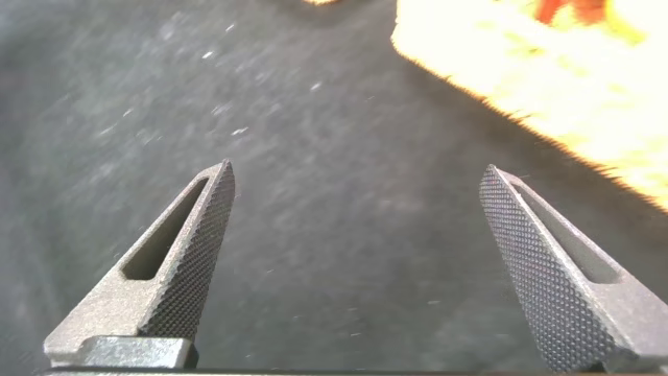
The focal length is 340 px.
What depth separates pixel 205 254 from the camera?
104mm

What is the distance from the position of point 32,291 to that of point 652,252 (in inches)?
15.84

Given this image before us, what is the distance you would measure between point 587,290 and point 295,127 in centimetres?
22.3

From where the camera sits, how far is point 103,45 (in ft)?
1.140

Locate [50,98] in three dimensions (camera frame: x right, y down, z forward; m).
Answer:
(-0.270, -0.089, 0.322)

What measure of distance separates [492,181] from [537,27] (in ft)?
0.406

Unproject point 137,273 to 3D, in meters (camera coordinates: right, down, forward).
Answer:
(-0.050, 0.021, 0.086)

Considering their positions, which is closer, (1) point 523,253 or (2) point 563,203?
(1) point 523,253

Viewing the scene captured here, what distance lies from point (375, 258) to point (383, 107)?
0.121 meters

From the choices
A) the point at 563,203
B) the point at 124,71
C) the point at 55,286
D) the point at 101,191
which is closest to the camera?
the point at 563,203

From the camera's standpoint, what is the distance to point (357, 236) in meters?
0.224

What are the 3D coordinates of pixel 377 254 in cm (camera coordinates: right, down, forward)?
(2.9, 4.0, 21.7)

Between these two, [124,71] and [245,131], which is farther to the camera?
[124,71]

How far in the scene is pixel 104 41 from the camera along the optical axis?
351mm

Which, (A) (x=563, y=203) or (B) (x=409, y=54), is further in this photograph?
(B) (x=409, y=54)

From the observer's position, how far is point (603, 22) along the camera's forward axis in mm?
267

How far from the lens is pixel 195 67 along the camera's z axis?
315 mm

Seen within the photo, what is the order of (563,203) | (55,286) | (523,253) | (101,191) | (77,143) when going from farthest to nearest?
(77,143) → (101,191) → (55,286) → (563,203) → (523,253)

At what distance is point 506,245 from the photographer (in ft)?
0.370

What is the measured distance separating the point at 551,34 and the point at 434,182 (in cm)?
10.7

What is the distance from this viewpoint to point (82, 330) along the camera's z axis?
71 mm

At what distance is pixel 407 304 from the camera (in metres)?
0.202

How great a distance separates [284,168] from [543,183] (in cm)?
17.9
